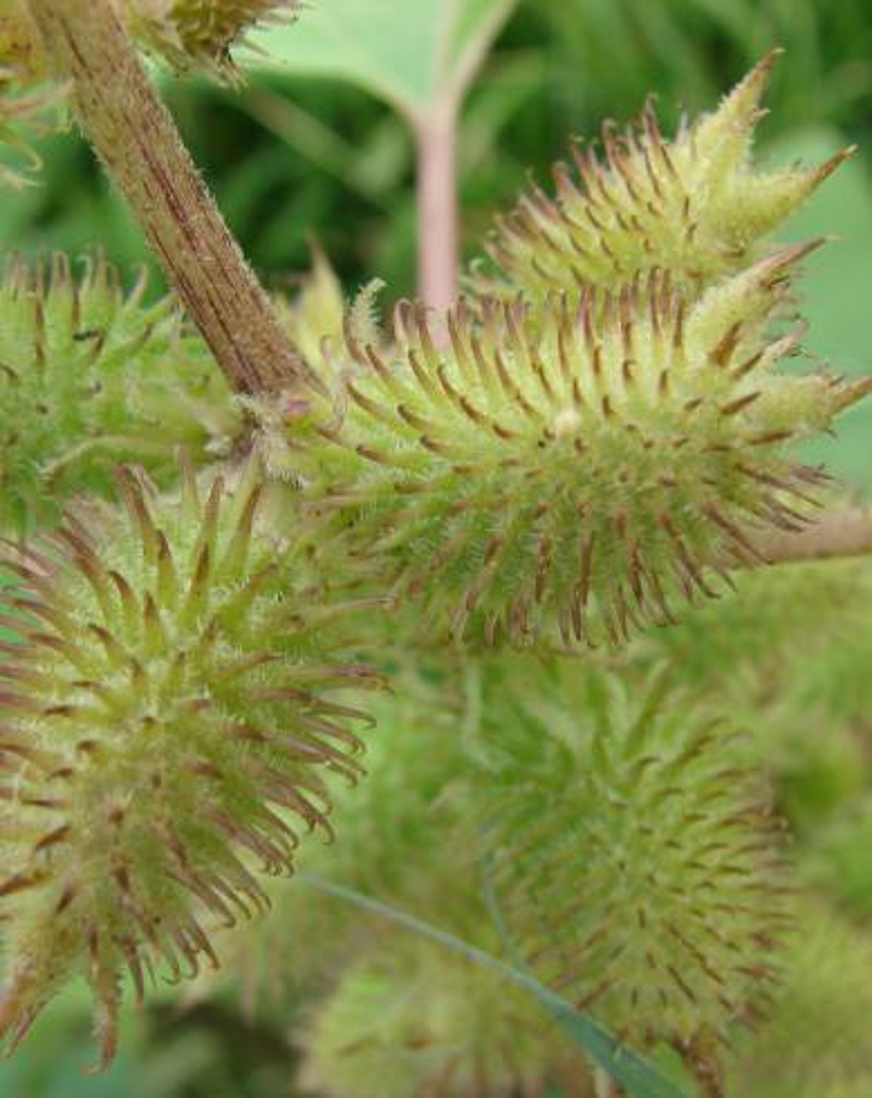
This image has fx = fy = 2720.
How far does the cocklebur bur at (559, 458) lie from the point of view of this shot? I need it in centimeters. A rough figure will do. 11cm
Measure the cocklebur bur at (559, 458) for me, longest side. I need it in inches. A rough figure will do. 1in
